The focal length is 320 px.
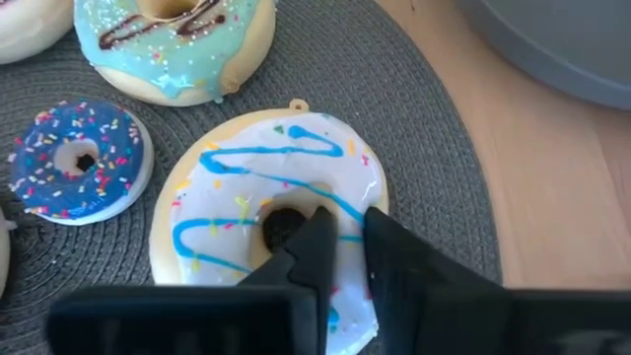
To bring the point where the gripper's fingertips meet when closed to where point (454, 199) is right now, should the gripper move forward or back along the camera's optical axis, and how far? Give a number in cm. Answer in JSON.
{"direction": "forward", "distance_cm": 1.8}

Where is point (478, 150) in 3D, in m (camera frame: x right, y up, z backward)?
(0.068, 0.011, -0.135)

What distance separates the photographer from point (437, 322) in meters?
0.06

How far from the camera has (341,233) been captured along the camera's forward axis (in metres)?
0.10

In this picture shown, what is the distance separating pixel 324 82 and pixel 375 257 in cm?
8.5

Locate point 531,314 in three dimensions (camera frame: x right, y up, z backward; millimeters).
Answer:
(24, -15, -35)

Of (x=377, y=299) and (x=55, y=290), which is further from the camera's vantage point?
(x=55, y=290)

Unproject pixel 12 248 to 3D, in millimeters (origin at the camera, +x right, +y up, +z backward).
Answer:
(-114, -26, -119)

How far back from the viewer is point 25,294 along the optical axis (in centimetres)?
11.4

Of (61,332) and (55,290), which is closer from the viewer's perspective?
(61,332)

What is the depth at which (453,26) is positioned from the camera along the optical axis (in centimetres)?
15.4

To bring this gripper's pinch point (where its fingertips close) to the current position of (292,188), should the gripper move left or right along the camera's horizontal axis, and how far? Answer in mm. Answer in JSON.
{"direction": "left", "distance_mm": 18}

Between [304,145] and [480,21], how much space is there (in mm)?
103

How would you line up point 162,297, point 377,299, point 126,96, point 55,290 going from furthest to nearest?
point 126,96, point 55,290, point 377,299, point 162,297

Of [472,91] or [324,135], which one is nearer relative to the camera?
[324,135]

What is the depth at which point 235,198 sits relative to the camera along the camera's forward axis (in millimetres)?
99

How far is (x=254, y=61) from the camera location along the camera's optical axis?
129 millimetres

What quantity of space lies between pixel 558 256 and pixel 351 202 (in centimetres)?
8.8

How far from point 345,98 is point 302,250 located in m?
0.09

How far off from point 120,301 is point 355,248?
0.235 feet

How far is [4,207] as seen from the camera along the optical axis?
123 mm

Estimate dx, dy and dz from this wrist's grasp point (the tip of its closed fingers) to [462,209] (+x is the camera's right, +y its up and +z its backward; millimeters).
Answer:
(47, 6, -17)

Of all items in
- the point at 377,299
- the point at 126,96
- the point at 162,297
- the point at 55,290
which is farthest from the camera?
the point at 126,96

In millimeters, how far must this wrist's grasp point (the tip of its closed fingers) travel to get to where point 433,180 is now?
45

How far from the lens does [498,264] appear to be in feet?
0.39

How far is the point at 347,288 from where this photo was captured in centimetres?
9.5

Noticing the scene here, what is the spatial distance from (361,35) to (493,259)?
0.368 ft
